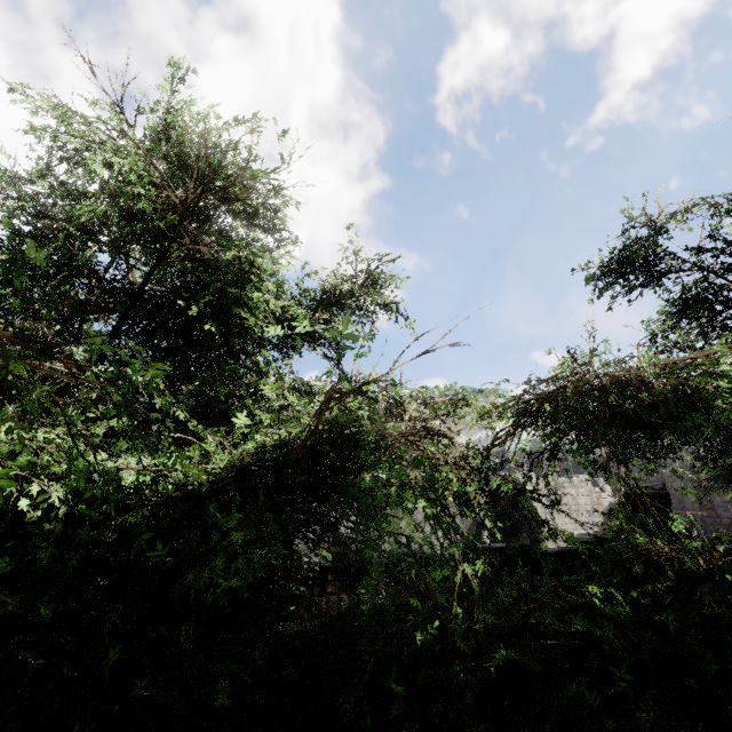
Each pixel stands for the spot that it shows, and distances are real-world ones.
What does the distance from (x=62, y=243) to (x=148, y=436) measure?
3361 mm

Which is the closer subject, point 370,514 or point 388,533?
point 388,533

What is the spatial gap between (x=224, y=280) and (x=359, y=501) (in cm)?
315

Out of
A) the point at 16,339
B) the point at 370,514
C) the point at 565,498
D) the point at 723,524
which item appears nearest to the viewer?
the point at 16,339

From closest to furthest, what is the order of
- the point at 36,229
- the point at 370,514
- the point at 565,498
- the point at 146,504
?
the point at 146,504, the point at 370,514, the point at 36,229, the point at 565,498

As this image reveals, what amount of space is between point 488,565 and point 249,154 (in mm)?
8897

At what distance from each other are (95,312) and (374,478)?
392 cm

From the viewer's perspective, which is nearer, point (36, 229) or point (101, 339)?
point (101, 339)

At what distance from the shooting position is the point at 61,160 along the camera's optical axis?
4.14 m

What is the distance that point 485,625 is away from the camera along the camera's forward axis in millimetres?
4105

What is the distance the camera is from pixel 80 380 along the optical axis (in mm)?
3072

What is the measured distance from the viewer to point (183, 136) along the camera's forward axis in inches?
122

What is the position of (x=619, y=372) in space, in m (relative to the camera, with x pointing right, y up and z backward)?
(1.89, -0.05, -2.74)

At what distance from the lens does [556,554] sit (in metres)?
8.41

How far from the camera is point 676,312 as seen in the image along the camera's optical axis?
554 cm

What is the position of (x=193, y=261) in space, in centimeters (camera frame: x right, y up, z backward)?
(-184, 112, -390)

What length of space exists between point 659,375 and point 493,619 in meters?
2.18

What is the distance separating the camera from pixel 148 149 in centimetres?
437

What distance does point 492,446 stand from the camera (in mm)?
3625

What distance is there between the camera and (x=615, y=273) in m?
6.11

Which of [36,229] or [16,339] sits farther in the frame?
[36,229]

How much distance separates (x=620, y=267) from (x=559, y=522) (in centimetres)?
2739

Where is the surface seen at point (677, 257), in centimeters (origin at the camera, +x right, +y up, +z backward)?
(471, 163, -553)
